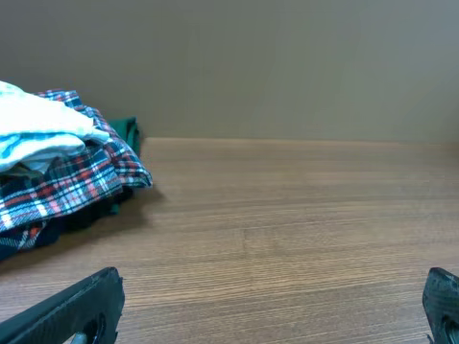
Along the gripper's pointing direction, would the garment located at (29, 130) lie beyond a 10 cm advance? Yes
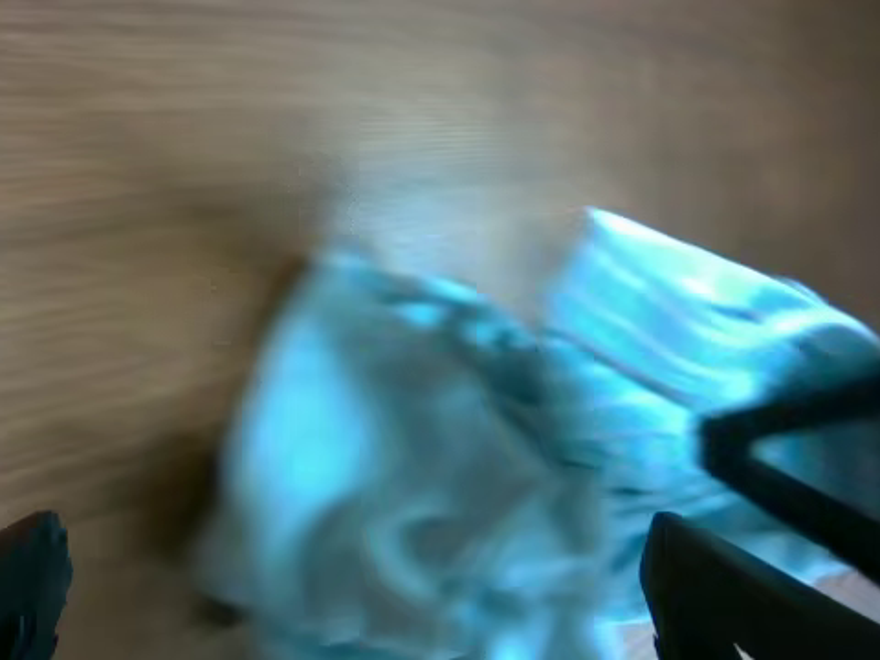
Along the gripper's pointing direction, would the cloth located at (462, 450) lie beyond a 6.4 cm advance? Yes
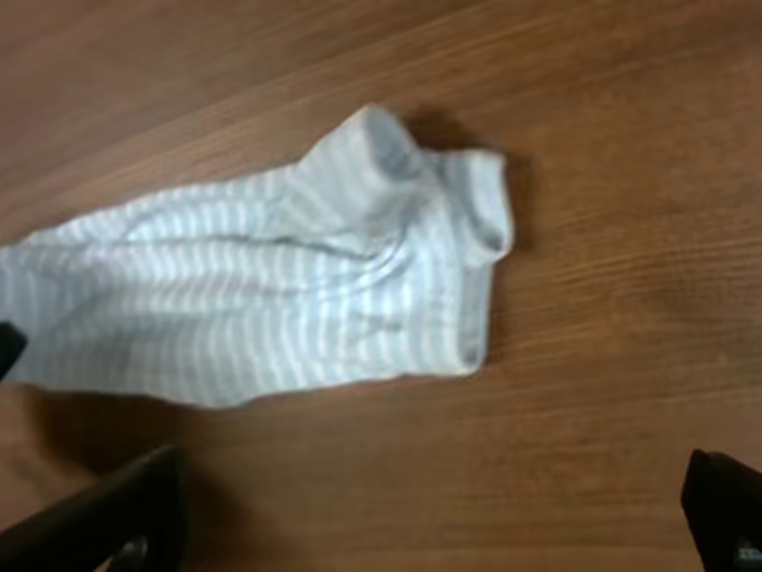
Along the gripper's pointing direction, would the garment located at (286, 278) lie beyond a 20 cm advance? No
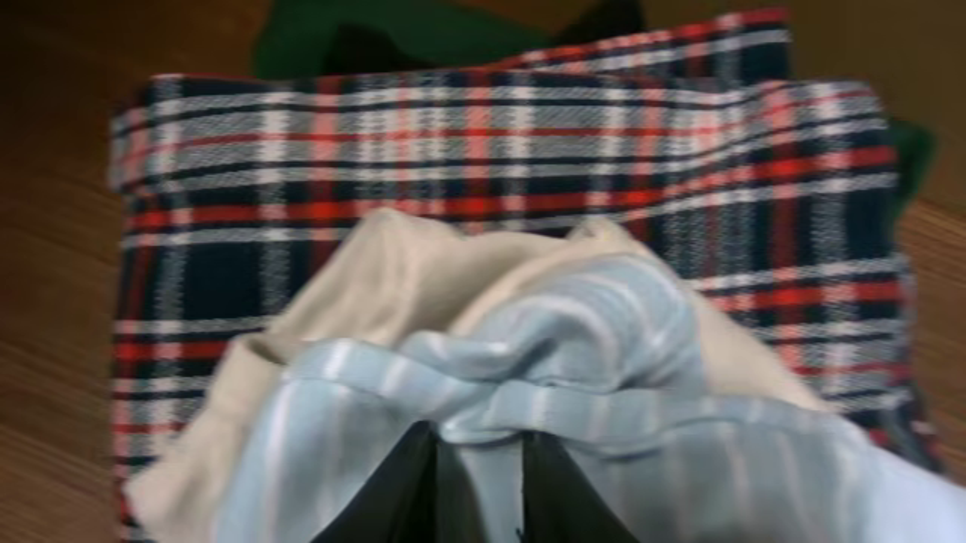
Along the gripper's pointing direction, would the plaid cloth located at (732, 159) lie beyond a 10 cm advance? No
